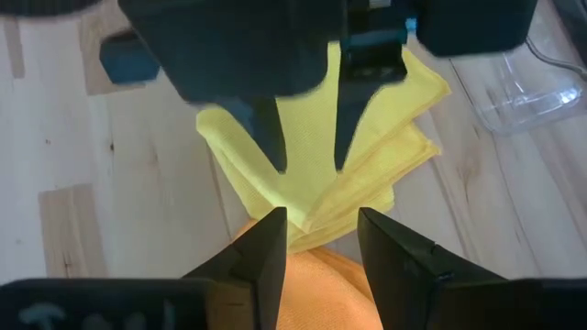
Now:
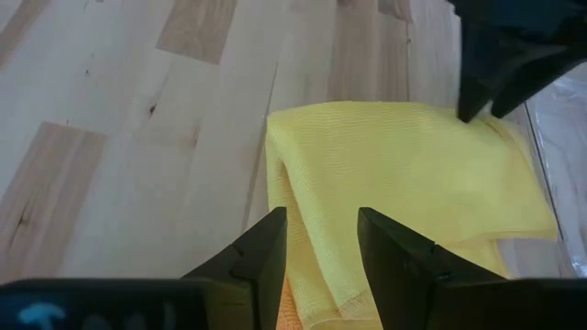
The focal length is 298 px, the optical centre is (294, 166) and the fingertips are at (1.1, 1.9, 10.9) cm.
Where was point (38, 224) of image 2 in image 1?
[78, 262]
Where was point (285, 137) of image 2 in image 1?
[214, 132]
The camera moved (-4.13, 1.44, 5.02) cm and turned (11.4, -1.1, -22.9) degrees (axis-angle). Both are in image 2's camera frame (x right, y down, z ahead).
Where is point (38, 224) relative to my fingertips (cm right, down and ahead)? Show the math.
Same point in image 1: (78, 262)
Lens distortion: small
Without the rotation = (78, 262) rotated by (-11.4, 1.1, 22.9) degrees = (42, 230)
Disparity in y = 230 - 224 = 6 px, too small to triangulate
Depth by eye ~ 16.1 cm
Right of the camera ~ -14.1 cm
Down from the camera ~ 3.1 cm
From the fingertips = (right, down, depth) - fingertips = (-14.1, 3.1, 16.1) - (1.1, 1.9, 10.9) = (-15.2, 1.2, 5.2) cm
Between the fingers? no
